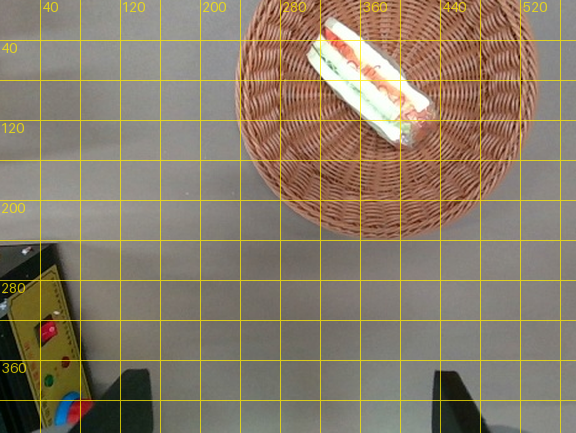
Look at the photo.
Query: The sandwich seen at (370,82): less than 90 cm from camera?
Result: Yes
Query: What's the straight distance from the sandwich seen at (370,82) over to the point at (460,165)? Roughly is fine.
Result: About 16 cm
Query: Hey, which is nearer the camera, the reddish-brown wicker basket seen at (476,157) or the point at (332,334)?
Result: The reddish-brown wicker basket seen at (476,157)
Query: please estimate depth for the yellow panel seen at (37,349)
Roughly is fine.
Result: About 55 cm
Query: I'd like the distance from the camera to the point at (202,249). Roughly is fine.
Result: About 59 cm
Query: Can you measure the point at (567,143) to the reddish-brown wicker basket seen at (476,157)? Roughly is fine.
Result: About 11 cm
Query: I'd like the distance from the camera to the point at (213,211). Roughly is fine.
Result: About 57 cm
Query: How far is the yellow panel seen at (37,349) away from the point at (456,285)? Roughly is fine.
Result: About 49 cm
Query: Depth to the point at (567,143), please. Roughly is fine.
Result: About 51 cm
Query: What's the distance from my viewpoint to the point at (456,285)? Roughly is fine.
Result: About 57 cm
